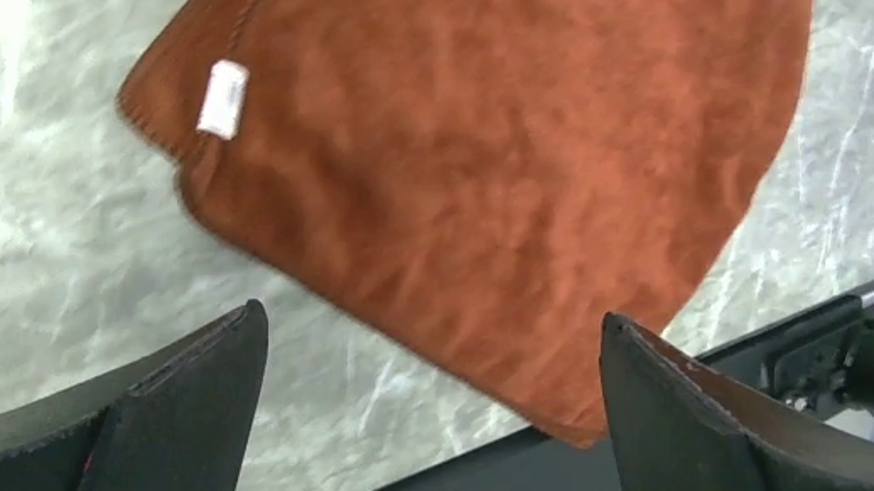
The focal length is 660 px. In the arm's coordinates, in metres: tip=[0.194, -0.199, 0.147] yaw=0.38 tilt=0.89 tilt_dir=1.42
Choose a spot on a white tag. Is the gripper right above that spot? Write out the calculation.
White tag: pixel (218, 118)
Where the gripper would land: (264, 246)
Error right in the picture ≈ -0.018 m
Error up in the picture ≈ 0.049 m
Picture right, in the arm's axes = (cos(yaw), sin(yaw)) = (cos(0.38), sin(0.38)) = (0.929, 0.371)
Picture up, in the arm's axes = (-sin(yaw), cos(yaw)) = (-0.371, 0.929)
Move = error right * picture right + error up * picture up = -0.018 * (0.929, 0.371) + 0.049 * (-0.371, 0.929) = (-0.035, 0.039) m
Goal = tip + move = (0.194, -0.199) + (-0.035, 0.039) = (0.159, -0.160) m
Distance to move = sqrt((-0.035)^2 + 0.039^2) = 0.052 m
Lined up (within 0.02 m)? 0.052 >= 0.02, so no
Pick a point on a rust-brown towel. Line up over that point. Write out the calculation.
Rust-brown towel: pixel (518, 48)
Where the gripper would land: (264, 246)
Error right in the picture ≈ 0.121 m
Error up in the picture ≈ 0.086 m
Picture right, in the arm's axes = (cos(yaw), sin(yaw)) = (cos(0.38), sin(0.38)) = (0.929, 0.371)
Picture up, in the arm's axes = (-sin(yaw), cos(yaw)) = (-0.371, 0.929)
Move = error right * picture right + error up * picture up = 0.121 * (0.929, 0.371) + 0.086 * (-0.371, 0.929) = (0.081, 0.125) m
Goal = tip + move = (0.194, -0.199) + (0.081, 0.125) = (0.275, -0.074) m
Distance to move = sqrt(0.081^2 + 0.125^2) = 0.149 m
Lined up before moving (within 0.02 m)? 0.149 >= 0.02, so no
